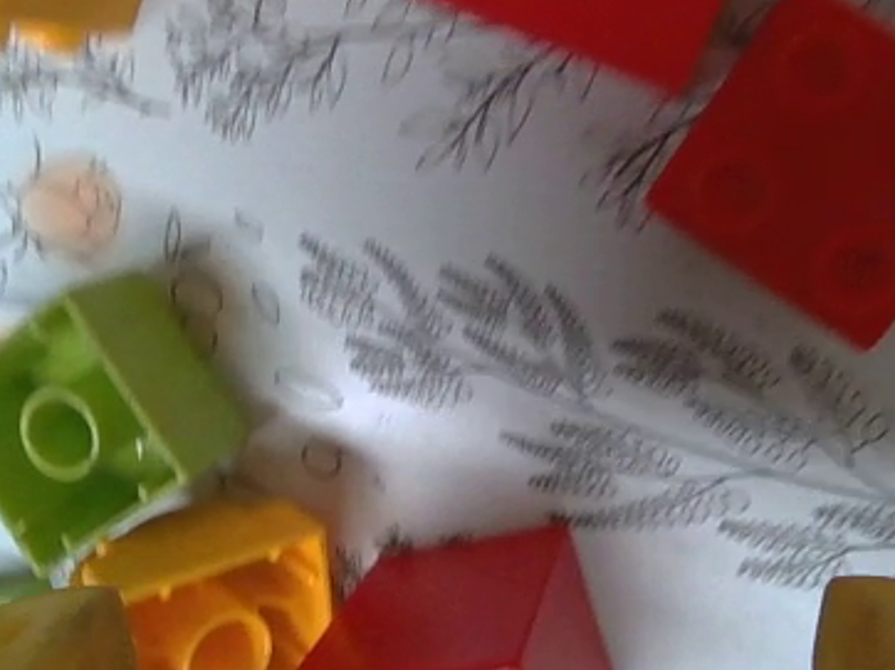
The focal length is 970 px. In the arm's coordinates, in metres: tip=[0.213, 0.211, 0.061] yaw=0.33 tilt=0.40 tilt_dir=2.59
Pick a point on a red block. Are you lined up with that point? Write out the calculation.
Red block: pixel (841, 161)
Where the gripper would land: (560, 457)
Offset right in the image ≈ 0.036 m
Offset up in the image ≈ 0.044 m
Image right, in the arm's axes = (cos(yaw), sin(yaw)) = (cos(0.33), sin(0.33)) = (0.946, 0.324)
Image up, in the arm's axes = (-sin(yaw), cos(yaw)) = (-0.324, 0.946)
Move = offset right × image right + offset up × image up = 0.036 × (0.946, 0.324) + 0.044 × (-0.324, 0.946) = (0.020, 0.053) m
New position = tip + move = (0.213, 0.211) + (0.020, 0.053) = (0.233, 0.264) m
Distance to move = √(0.020² + 0.053²) = 0.057 m
Lined up (within 0.02 m)? 0.057 ≥ 0.02, so no
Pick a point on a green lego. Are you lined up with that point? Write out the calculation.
Green lego: pixel (95, 409)
Where the gripper would land: (560, 457)
Offset right in the image ≈ -0.063 m
Offset up in the image ≈ 0.010 m
Image right, in the arm's axes = (cos(yaw), sin(yaw)) = (cos(0.33), sin(0.33)) = (0.946, 0.324)
Image up, in the arm's axes = (-sin(yaw), cos(yaw)) = (-0.324, 0.946)
Move = offset right × image right + offset up × image up = -0.063 × (0.946, 0.324) + 0.010 × (-0.324, 0.946) = (-0.063, -0.011) m
New position = tip + move = (0.213, 0.211) + (-0.063, -0.011) = (0.150, 0.200) m
Distance to move = √((-0.063)² + (-0.011)²) = 0.064 m
Lined up (within 0.02 m)? 0.064 ≥ 0.02, so no
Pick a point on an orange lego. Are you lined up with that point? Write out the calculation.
Orange lego: pixel (221, 582)
Where the gripper would land: (560, 457)
Offset right in the image ≈ -0.044 m
Offset up in the image ≈ -0.014 m
Image right, in the arm's axes = (cos(yaw), sin(yaw)) = (cos(0.33), sin(0.33)) = (0.946, 0.324)
Image up, in the arm's axes = (-sin(yaw), cos(yaw)) = (-0.324, 0.946)
Move = offset right × image right + offset up × image up = -0.044 × (0.946, 0.324) + (-0.014) × (-0.324, 0.946) = (-0.037, -0.027) m
New position = tip + move = (0.213, 0.211) + (-0.037, -0.027) = (0.176, 0.184) m
Distance to move = √((-0.037)² + (-0.027)²) = 0.046 m
Lined up (within 0.02 m)? 0.046 ≥ 0.02, so no
